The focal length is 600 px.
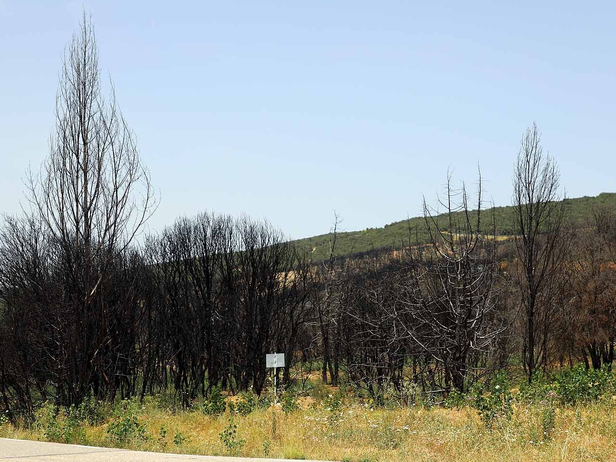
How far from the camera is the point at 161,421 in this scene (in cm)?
1799

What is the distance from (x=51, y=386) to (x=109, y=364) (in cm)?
652

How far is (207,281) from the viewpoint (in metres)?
34.6

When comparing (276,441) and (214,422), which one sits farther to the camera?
(214,422)

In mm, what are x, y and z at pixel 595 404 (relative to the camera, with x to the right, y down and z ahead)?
(6119, 3706, 12890)

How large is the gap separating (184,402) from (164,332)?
7817 mm

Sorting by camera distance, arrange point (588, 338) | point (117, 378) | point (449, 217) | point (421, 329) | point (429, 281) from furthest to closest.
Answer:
point (588, 338), point (117, 378), point (429, 281), point (421, 329), point (449, 217)

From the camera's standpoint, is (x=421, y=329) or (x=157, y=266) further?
(x=157, y=266)

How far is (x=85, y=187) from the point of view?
18.0 m

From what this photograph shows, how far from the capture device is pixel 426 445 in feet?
33.2

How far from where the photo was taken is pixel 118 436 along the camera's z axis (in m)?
12.1

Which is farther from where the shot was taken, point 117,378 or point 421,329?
point 117,378

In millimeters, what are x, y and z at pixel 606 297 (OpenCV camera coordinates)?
(19013, 4211, 38509)

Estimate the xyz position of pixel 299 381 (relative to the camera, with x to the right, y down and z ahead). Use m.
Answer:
(-0.53, 9.67, 38.28)

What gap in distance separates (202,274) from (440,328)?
837 inches

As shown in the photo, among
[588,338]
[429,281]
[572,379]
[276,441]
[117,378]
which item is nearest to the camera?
[276,441]

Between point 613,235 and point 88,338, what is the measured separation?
39.5 metres

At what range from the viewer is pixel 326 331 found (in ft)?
123

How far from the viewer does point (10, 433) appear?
52.9 feet

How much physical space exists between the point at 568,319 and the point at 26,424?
99.9 feet

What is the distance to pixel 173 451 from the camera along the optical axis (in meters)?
11.0

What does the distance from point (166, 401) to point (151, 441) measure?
1556 cm

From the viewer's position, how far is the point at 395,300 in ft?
67.4
